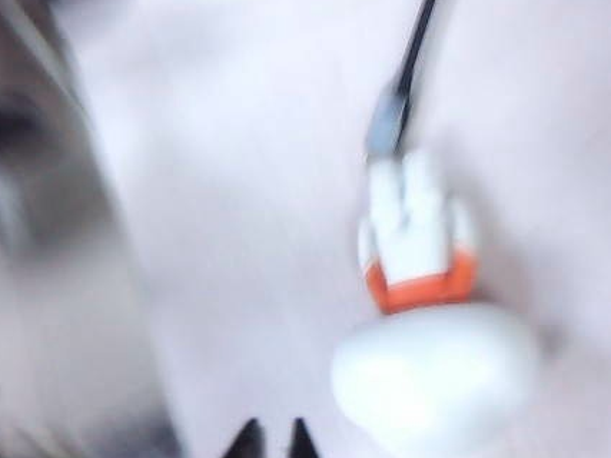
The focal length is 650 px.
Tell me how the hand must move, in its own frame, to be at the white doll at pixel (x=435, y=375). right by 33 mm / down by 55 mm / forward by 58 mm
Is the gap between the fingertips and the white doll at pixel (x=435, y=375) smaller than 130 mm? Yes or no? yes
